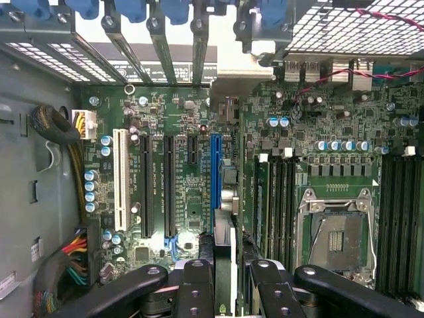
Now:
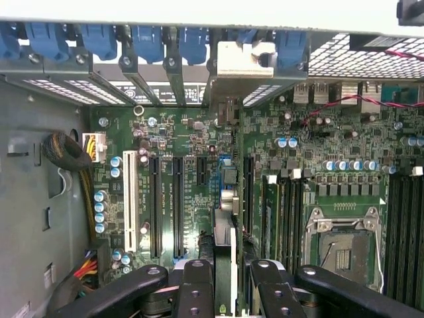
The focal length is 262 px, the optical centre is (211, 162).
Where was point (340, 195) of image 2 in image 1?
[332, 176]
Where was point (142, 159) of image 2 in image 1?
[132, 138]
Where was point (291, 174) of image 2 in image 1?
[282, 153]
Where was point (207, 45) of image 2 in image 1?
[190, 5]
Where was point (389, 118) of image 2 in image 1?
[381, 98]
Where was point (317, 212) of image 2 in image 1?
[310, 193]
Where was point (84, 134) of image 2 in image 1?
[73, 111]
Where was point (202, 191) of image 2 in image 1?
[193, 171]
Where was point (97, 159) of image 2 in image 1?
[86, 137]
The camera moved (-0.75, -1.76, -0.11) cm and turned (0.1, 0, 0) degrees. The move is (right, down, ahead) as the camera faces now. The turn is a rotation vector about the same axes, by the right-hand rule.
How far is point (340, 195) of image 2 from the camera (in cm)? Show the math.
In image 1: (332, 176)
Lens distortion: small
With the camera's turn undone = (332, 176) rotated by (-0.1, 0, 0) degrees = (332, 176)
Shift in y = 176 − 195 = -19 px
Pixels from centre = 176 − 162 = 14 px
Depth = (focal length × move down − pixels from centre × move ahead) ÷ shift = (262 × (-1.76) − 14 × (-0.11)) ÷ (-19) = (-461.12 − (-1.54)) ÷ (-19) = -459.58 ÷ (-19) = 24.2 cm
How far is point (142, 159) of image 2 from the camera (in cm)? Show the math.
In image 1: (132, 138)
Lens distortion: small
With the camera's turn undone = (132, 138) rotated by (-0.1, 0, 0) degrees = (132, 138)
Shift in y = 138 − 159 = -21 px
Pixels from centre = 138 − 162 = -24 px
Depth = (focal length × move down − pixels from centre × move ahead) ÷ shift = (262 × (-1.76) − (-24) × (-0.11)) ÷ (-21) = (-461.12 − 2.64) ÷ (-21) = -463.76 ÷ (-21) = 22.1 cm
